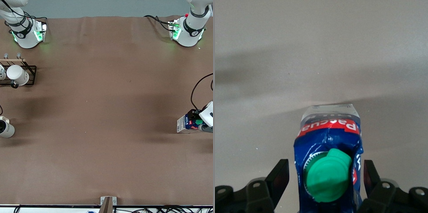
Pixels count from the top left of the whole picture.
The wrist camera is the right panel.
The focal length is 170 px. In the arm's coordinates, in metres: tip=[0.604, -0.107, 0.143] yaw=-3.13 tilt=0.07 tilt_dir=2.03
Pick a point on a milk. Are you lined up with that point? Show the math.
Milk: at (328, 146)
Going straight down, the gripper lands at: (325, 173)
Error right in the image ≈ 0.004 m
Error up in the image ≈ 0.041 m
Image right, in the arm's axes = (cos(yaw), sin(yaw)) = (cos(-3.13), sin(-3.13)) = (-1.000, -0.012)
Image up, in the arm's axes = (-sin(yaw), cos(yaw)) = (0.012, -1.000)
Move = error right × image right + error up × image up = 0.004 × (-1.000, -0.012) + 0.041 × (0.012, -1.000) = (-0.004, -0.041) m
Target = tip + move = (0.604, -0.107) + (-0.004, -0.041) = (0.600, -0.148) m
Length of the move = √((-0.004)² + (-0.041)²) = 0.041 m
Lined up (within 0.02 m)? 0.041 ≥ 0.02, so no
